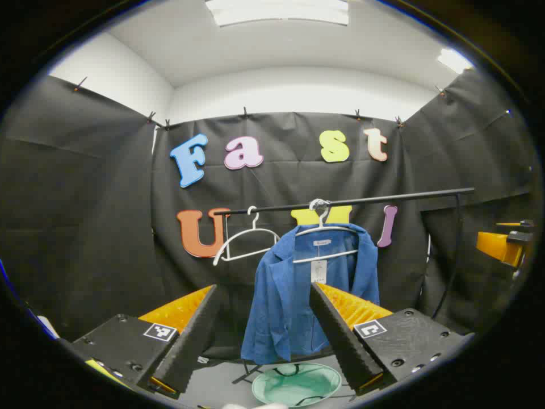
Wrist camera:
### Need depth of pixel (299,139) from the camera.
39.2 inches.

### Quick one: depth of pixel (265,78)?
59.6 inches.

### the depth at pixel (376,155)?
37.3 inches.

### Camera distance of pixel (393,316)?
2.6 inches.

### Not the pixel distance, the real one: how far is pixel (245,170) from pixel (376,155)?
31.4 inches.

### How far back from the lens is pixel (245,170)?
38.0 inches.

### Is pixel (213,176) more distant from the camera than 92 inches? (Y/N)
N.

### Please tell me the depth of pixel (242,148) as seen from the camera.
39.0 inches.

